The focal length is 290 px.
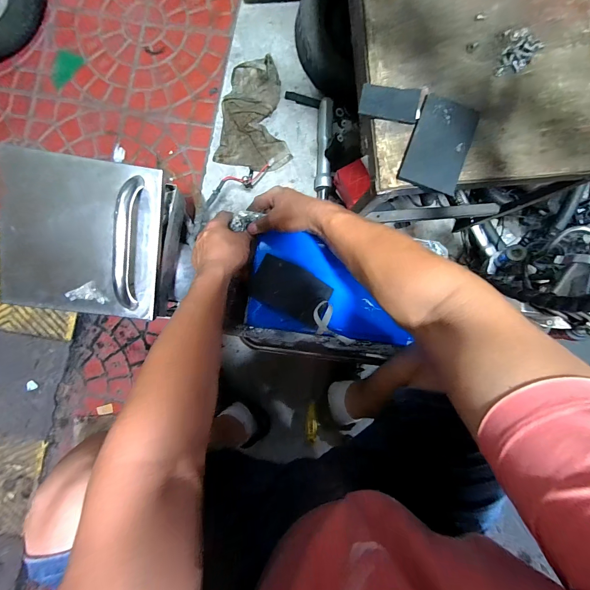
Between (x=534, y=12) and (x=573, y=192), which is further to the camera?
(x=573, y=192)

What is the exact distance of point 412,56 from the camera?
41.4 cm

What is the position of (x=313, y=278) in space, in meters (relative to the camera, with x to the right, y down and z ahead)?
(0.031, -0.028, 0.492)

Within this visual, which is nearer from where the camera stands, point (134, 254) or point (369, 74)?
point (134, 254)

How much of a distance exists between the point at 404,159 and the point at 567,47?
29.8 cm

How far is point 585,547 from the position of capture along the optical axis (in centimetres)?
13.8

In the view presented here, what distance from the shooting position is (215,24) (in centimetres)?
76.1

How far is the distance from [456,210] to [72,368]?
3.295 ft

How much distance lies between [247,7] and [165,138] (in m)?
0.420

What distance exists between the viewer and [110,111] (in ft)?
2.529

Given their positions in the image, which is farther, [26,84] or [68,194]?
[26,84]

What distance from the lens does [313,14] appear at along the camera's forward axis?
688 millimetres

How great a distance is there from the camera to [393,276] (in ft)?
0.976

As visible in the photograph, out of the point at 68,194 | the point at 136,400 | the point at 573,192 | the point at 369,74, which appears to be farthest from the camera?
the point at 573,192

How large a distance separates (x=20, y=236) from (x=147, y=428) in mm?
321

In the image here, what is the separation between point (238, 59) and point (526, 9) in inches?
24.72

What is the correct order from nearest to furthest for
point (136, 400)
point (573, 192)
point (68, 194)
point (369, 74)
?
1. point (136, 400)
2. point (68, 194)
3. point (369, 74)
4. point (573, 192)

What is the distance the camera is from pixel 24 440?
723 mm

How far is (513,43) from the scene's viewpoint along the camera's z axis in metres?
0.413

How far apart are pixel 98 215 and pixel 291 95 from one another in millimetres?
653

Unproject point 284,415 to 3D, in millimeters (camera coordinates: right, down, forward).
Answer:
(-28, 320, 768)

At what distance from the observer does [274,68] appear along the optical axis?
28.59 inches

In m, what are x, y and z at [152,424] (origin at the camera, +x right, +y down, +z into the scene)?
(-0.113, 0.103, 0.230)
